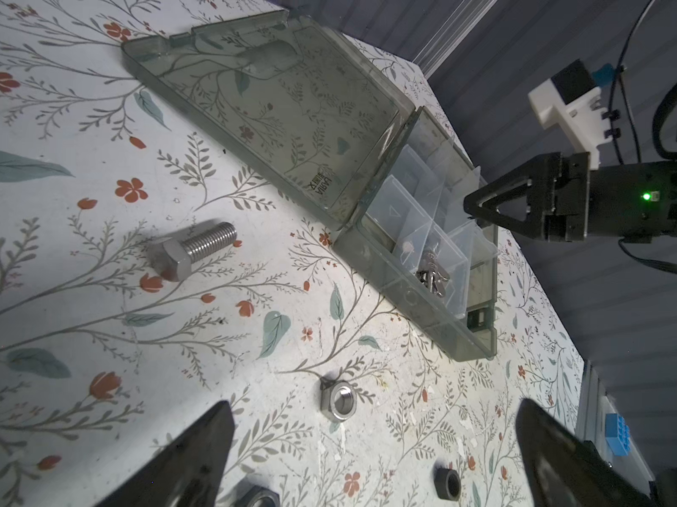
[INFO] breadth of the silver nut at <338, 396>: 27 mm
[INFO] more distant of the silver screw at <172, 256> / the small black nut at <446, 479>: The small black nut
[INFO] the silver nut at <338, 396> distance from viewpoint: 209 mm
